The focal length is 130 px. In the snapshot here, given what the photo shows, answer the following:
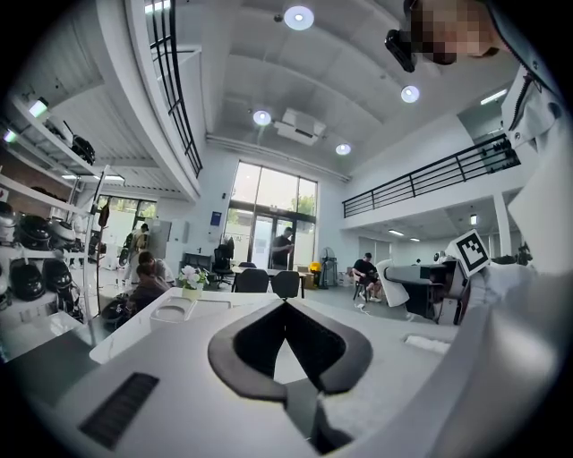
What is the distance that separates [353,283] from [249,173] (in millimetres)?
6013

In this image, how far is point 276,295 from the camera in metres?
0.899

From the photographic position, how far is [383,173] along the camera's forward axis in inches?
168.20

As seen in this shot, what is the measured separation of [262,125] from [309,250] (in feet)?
16.454

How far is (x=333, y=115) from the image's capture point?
3.916 meters

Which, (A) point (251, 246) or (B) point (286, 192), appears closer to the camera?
(A) point (251, 246)

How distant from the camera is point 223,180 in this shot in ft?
14.344

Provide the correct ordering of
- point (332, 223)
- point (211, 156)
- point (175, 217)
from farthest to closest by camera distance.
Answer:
point (332, 223) → point (211, 156) → point (175, 217)

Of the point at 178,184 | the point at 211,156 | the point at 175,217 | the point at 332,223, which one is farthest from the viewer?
the point at 332,223

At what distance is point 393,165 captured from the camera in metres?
3.905

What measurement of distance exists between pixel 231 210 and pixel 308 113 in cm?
452.2

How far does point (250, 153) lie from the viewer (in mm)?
4885

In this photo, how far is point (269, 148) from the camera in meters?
4.802

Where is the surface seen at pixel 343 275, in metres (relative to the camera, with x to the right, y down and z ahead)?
(2.364, 1.896, 5.156)

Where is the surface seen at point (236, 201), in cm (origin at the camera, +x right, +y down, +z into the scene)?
(-175.2, -101.5, 463.5)

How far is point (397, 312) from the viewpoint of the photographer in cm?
214.0

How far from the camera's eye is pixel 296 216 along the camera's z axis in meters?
5.399

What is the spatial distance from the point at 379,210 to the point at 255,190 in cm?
458.6

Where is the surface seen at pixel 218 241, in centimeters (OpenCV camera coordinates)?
(-212.1, 38.3, 403.3)

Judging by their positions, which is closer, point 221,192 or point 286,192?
point 221,192

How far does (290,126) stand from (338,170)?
124.26 inches

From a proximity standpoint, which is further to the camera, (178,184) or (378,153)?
(378,153)

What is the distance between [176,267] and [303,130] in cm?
555.2
